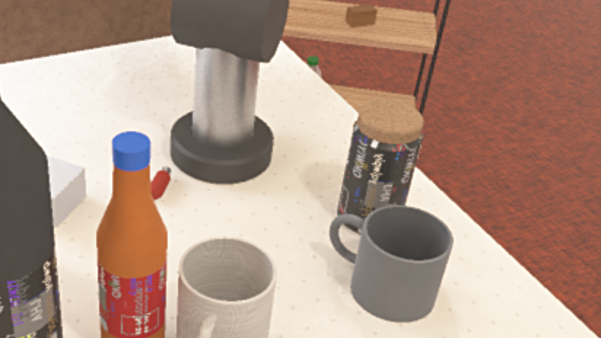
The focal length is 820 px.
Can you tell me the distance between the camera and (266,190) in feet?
3.181

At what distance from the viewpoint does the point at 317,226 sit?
927 mm

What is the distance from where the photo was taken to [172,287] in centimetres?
82.0

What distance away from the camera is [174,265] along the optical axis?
33.31 inches

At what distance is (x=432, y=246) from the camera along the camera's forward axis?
850 mm

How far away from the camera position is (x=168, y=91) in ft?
3.692

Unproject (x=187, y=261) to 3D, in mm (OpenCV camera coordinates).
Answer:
(-101, 83, 727)

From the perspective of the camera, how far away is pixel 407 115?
0.870 m

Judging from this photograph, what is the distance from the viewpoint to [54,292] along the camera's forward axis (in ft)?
2.097

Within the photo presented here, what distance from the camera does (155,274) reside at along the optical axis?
2.207ft
